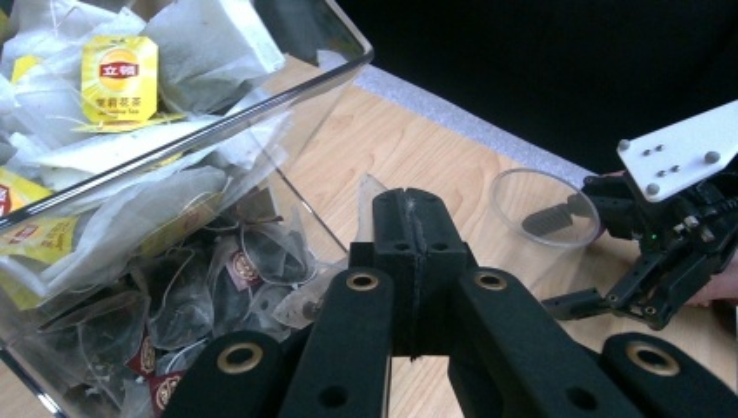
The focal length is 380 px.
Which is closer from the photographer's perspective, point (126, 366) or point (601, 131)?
point (126, 366)

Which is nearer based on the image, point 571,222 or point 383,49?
point 571,222

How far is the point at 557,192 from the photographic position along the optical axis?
0.863 ft

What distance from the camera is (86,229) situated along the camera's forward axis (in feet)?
0.326

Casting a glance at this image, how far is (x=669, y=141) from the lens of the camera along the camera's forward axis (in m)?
0.238

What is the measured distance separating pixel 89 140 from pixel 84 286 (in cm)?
5.0

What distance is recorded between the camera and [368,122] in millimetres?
453

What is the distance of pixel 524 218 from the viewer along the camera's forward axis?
278 millimetres

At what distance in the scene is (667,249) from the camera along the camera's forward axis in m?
0.254

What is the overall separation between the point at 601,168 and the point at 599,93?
238 mm

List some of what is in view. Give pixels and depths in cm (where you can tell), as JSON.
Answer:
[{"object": "clear plastic box", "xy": [331, 79]}, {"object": "cup", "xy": [545, 213], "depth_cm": 27.0}]

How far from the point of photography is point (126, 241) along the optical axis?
0.113 m

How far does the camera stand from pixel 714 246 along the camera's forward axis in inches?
9.25

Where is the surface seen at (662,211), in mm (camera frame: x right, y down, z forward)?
(200, 1, 255)

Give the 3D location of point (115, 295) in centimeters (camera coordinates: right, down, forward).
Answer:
(-11.5, 3.9, 17.0)

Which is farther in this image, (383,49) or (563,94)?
(383,49)

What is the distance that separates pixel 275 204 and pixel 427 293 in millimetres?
145

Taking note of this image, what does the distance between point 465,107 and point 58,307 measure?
1372 millimetres
